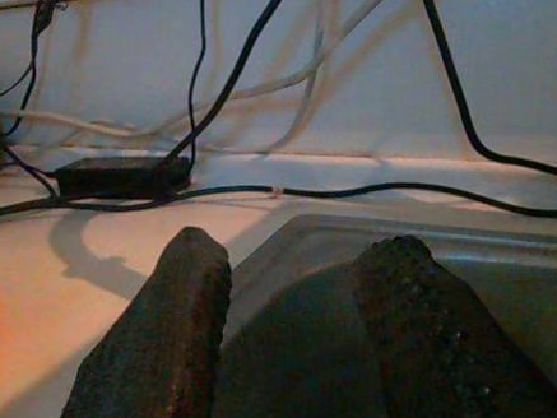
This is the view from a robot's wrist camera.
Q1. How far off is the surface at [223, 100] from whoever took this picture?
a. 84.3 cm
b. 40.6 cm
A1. b.

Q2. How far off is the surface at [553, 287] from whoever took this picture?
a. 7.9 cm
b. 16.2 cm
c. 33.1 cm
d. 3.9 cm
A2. c.

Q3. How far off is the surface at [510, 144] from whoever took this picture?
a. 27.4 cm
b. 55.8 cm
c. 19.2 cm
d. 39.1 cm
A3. d.

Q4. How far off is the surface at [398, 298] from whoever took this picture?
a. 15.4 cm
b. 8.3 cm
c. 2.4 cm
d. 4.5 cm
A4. b.

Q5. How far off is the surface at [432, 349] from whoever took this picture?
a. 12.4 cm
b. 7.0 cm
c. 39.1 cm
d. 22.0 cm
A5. b.

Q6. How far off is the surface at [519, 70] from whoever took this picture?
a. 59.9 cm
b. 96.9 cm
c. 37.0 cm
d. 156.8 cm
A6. c.

